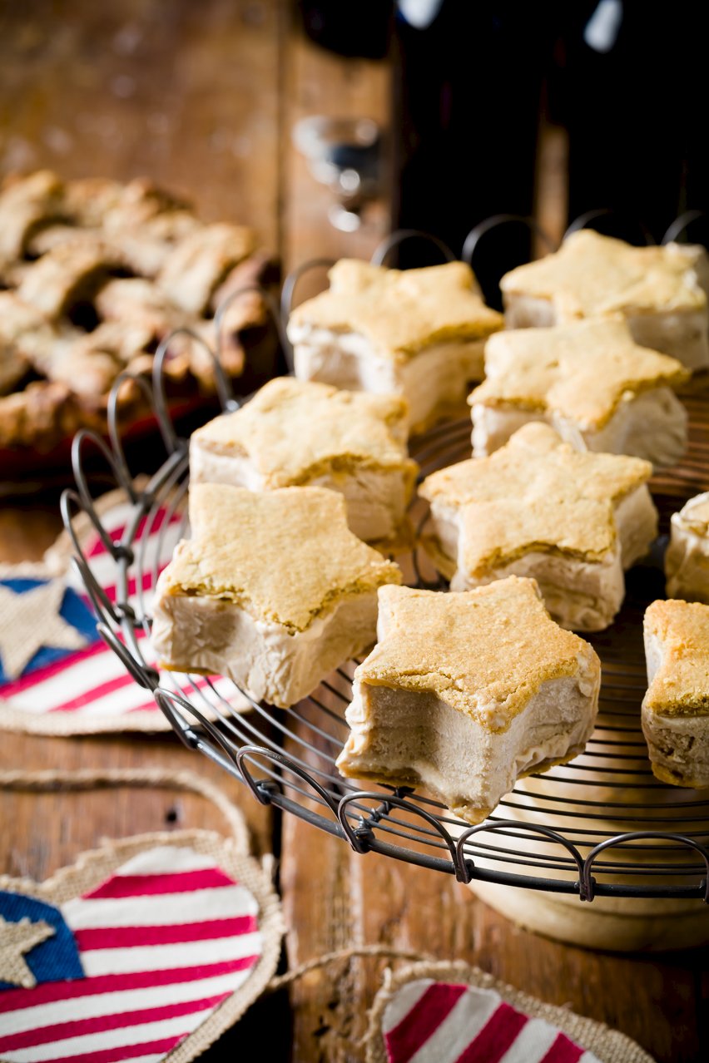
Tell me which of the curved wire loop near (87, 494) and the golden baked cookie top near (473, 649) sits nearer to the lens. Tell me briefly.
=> Looks like the golden baked cookie top.
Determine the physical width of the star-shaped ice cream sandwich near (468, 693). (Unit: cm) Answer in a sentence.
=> It's about 8.3 centimeters across.
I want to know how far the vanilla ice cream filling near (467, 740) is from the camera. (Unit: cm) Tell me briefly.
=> Maybe 51.8 centimeters.
